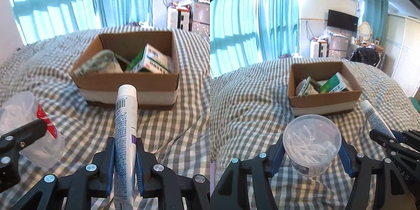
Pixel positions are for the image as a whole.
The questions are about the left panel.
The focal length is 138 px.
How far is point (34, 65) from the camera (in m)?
0.395
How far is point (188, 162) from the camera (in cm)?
18.5
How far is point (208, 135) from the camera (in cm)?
20.5
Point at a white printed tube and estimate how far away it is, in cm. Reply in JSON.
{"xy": [125, 134], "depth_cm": 10.4}
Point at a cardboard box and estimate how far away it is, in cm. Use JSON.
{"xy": [97, 83], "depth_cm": 26.3}
